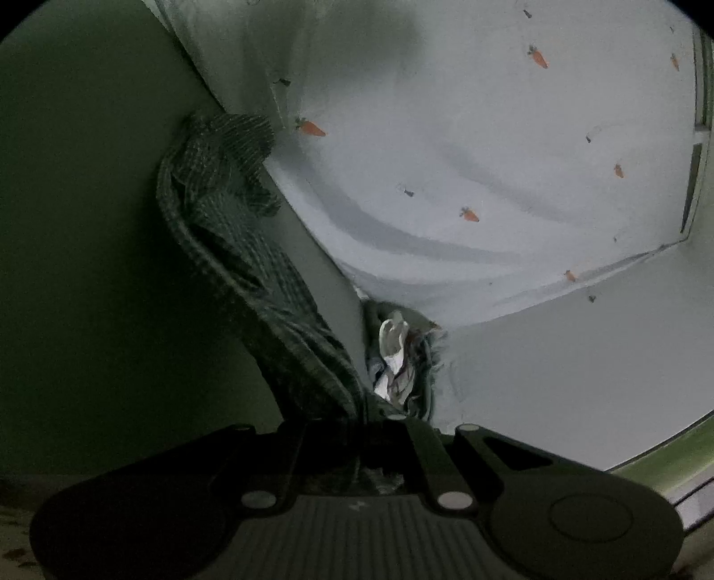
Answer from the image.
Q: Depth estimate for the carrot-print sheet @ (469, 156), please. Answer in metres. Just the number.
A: 0.700
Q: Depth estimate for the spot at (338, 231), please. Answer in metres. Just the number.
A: 0.849
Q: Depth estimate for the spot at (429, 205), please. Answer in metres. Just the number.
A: 0.801
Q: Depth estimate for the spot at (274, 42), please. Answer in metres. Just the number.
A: 0.495
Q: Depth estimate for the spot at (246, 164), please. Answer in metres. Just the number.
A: 0.553
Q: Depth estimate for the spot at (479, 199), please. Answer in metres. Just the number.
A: 0.787
